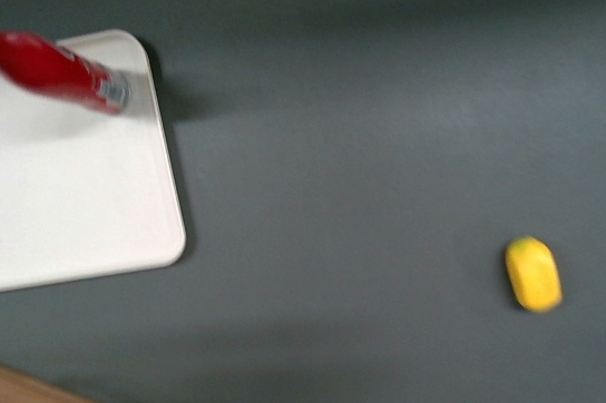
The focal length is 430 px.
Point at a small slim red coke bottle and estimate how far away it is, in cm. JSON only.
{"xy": [41, 67], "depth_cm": 37.1}
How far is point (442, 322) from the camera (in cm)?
52.0
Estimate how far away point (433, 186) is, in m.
0.497
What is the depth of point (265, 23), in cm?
47.9
